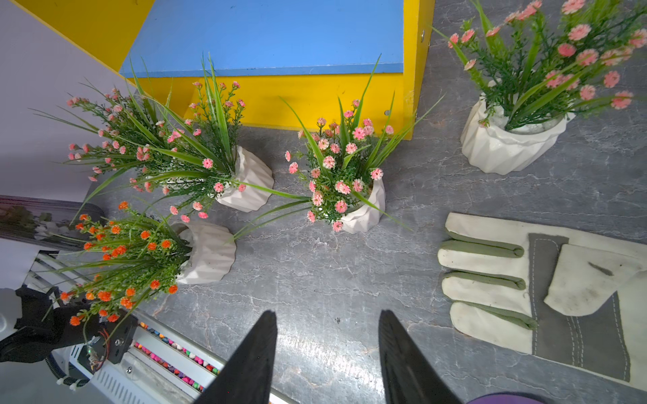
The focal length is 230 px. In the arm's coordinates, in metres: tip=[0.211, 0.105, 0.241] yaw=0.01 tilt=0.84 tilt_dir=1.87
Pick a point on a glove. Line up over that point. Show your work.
Glove: pixel (544, 288)
Spot straight below the gripper: (377, 294)
Offset right in the image ~ 0.180 m
Offset up in the image ~ 0.009 m
Image right, in the arm's axes = (cos(yaw), sin(yaw)) = (cos(0.01), sin(0.01)) = (1.000, 0.010)
Image up, in the arm's axes = (-sin(yaw), cos(yaw)) = (-0.010, 1.000)
Move = offset right * image right + offset up * image up = 0.180 * (1.000, 0.010) + 0.009 * (-0.010, 1.000) = (0.180, 0.011) m
Goal = tip + move = (0.211, 0.105) + (0.180, 0.011) = (0.391, 0.116) m
Distance to move = sqrt(0.180**2 + 0.011**2) = 0.180 m
Lined up before the move (within 0.02 m)? 0.180 >= 0.02, so no
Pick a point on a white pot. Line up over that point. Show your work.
White pot: pixel (358, 222)
Spot straight below the gripper: (377, 294)
Offset right in the image ~ -0.012 m
Offset up in the image ~ 0.079 m
Image right, in the arm's axes = (cos(yaw), sin(yaw)) = (cos(0.01), sin(0.01)) = (1.000, 0.010)
Image up, in the arm's axes = (-sin(yaw), cos(yaw)) = (-0.010, 1.000)
Move = offset right * image right + offset up * image up = -0.012 * (1.000, 0.010) + 0.079 * (-0.010, 1.000) = (-0.013, 0.079) m
Goal = tip + move = (0.211, 0.105) + (-0.013, 0.079) = (0.198, 0.184) m
Distance to move = sqrt((-0.013)**2 + 0.079**2) = 0.080 m
Lined up before the move (within 0.02 m)? 0.080 >= 0.02, so no
